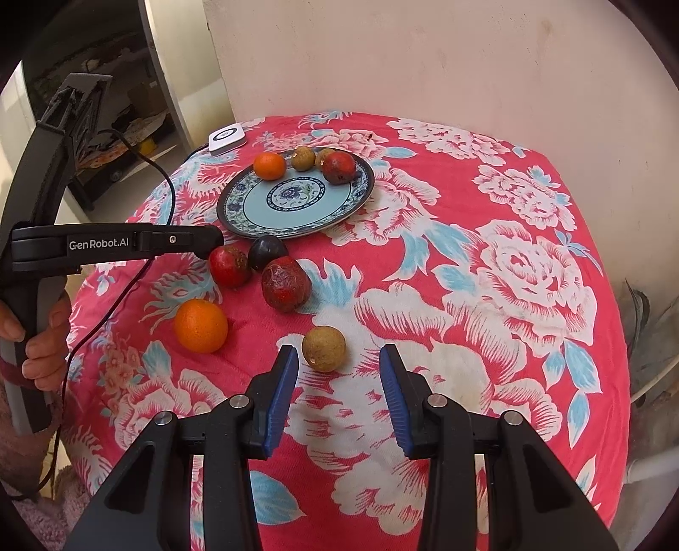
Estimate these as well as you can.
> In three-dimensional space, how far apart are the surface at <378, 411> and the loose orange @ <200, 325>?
Best guess: 4.3 inches.
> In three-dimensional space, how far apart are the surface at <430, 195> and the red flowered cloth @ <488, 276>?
Best guess: 3.9 inches.
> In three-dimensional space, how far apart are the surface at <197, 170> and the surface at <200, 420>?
Best guess: 13.9 inches.
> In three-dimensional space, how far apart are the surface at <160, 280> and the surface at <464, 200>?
Best guess: 11.2 inches.
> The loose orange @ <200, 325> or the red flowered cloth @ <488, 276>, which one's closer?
The loose orange, I think.
